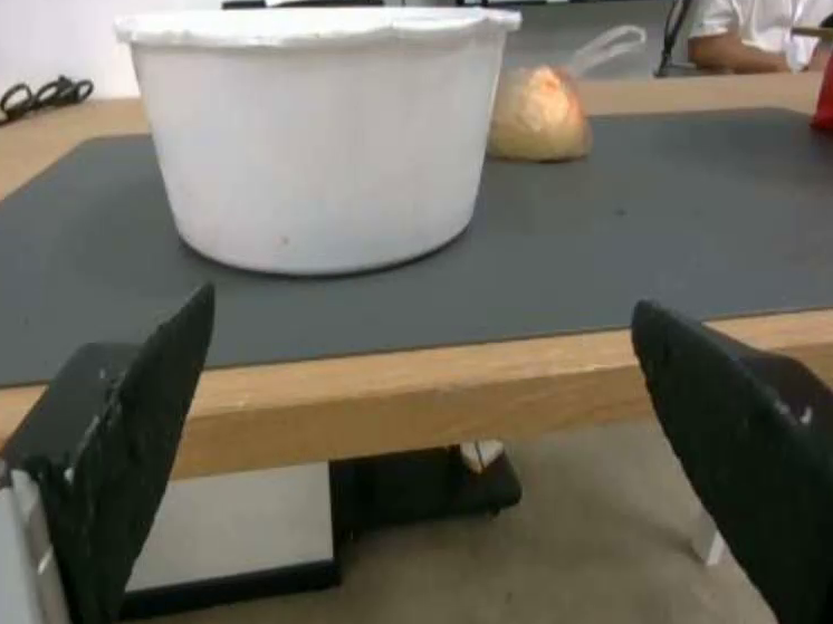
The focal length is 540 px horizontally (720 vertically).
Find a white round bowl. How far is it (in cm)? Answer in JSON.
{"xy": [318, 132], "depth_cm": 25.7}
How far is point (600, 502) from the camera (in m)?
1.303
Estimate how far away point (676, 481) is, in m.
1.359
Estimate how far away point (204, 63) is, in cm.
24.3
